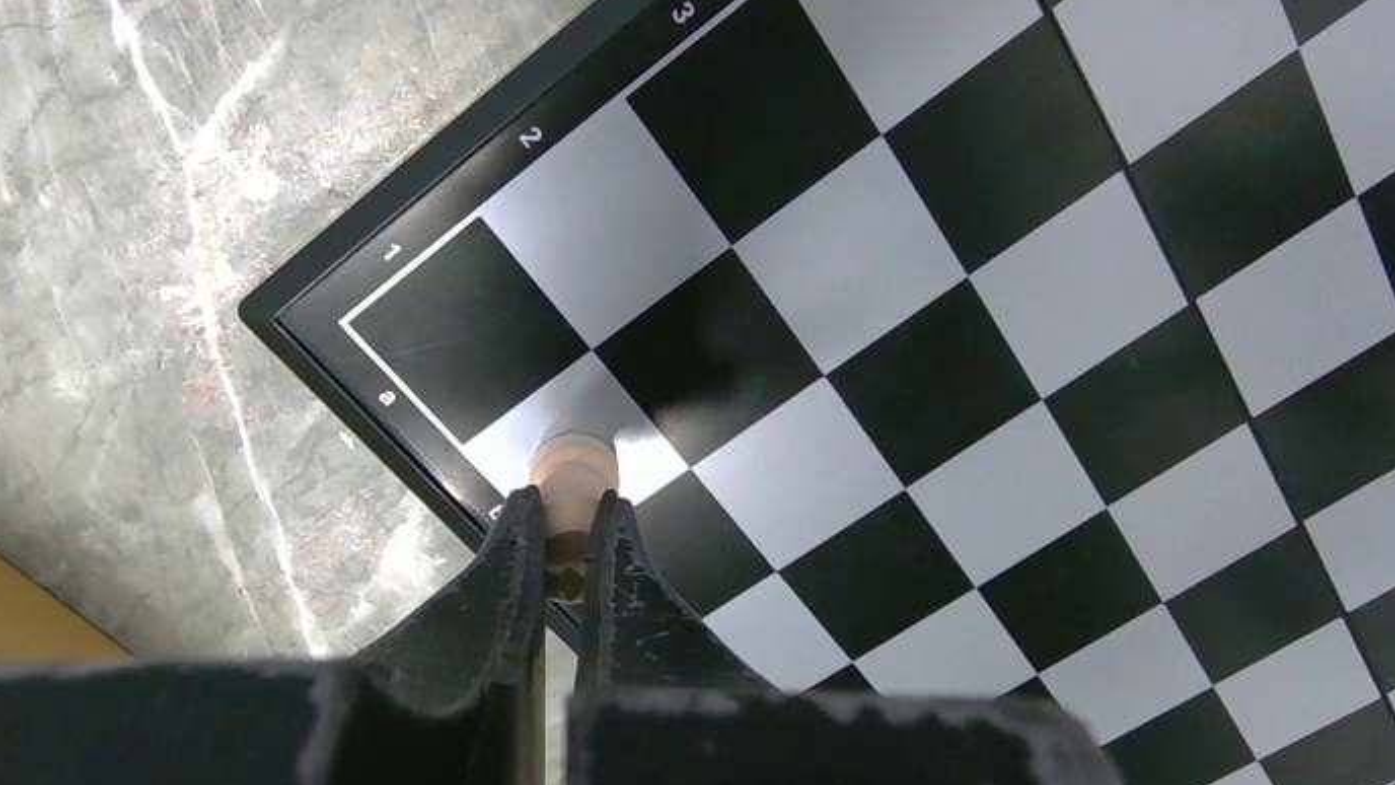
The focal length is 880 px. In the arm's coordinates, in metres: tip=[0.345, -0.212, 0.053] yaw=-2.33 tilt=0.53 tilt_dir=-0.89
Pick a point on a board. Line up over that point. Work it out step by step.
Board: pixel (951, 222)
Spot straight below the gripper: (578, 456)
Offset right in the image ~ 0.068 m
Offset up in the image ~ 0.046 m
Image right, in the arm's axes = (cos(yaw), sin(yaw)) = (cos(-2.33), sin(-2.33)) = (-0.688, -0.725)
Image up, in the arm's axes = (-sin(yaw), cos(yaw)) = (0.725, -0.688)
Move = offset right * image right + offset up * image up = 0.068 * (-0.688, -0.725) + 0.046 * (0.725, -0.688) = (-0.013, -0.081) m
Target = tip + move = (0.345, -0.212) + (-0.013, -0.081) = (0.332, -0.293) m
Distance to move = sqrt((-0.013)**2 + (-0.081)**2) = 0.082 m
Lined up already (within 0.02 m)? 0.082 >= 0.02, so no
